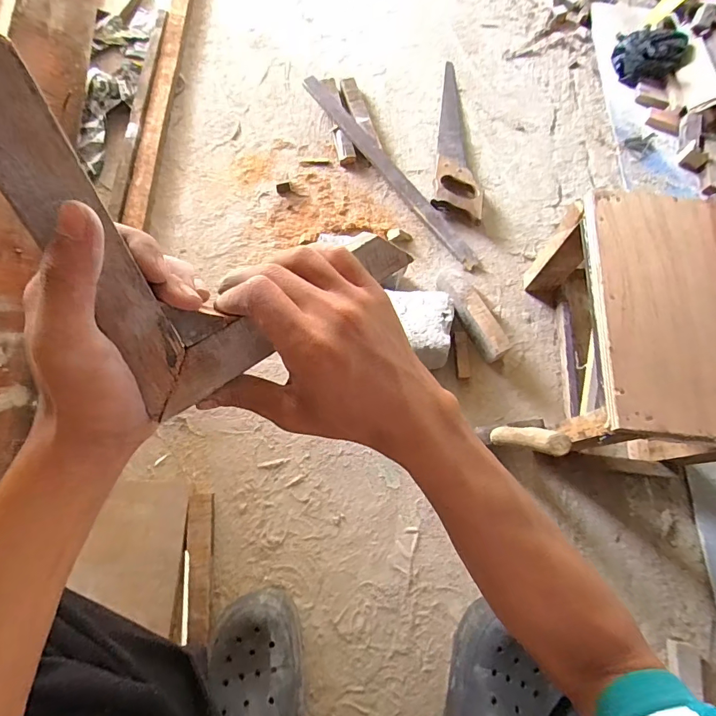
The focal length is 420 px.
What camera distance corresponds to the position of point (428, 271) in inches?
29.51

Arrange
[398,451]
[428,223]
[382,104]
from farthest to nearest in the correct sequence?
[382,104]
[428,223]
[398,451]

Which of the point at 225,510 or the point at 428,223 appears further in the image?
the point at 428,223

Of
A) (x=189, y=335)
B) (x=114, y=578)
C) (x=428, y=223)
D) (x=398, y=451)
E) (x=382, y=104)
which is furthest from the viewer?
(x=382, y=104)

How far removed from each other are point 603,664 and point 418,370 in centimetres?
23.2

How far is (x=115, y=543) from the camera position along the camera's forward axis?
0.560 metres

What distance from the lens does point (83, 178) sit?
0.594 feet

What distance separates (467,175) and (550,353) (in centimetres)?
36.2

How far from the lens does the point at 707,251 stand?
0.536 metres

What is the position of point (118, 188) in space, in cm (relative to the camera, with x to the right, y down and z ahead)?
(-41.9, -29.6, 74.0)

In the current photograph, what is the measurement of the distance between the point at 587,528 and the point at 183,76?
1122 millimetres

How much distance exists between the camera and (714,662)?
0.581 m

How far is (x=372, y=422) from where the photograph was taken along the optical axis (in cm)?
24.1

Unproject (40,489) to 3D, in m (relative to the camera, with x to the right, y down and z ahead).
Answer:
(-0.150, 0.062, 0.199)

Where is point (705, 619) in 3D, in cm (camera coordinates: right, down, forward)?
(49.4, 37.1, 60.1)

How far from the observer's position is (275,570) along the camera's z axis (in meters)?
0.584

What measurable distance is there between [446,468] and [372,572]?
411 mm

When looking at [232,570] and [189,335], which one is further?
[232,570]

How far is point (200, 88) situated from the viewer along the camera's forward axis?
2.844 feet

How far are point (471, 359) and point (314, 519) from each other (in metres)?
0.348

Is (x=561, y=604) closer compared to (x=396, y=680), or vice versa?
(x=561, y=604)

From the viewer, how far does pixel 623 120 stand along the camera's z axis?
87.5 centimetres

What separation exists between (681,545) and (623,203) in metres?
0.506
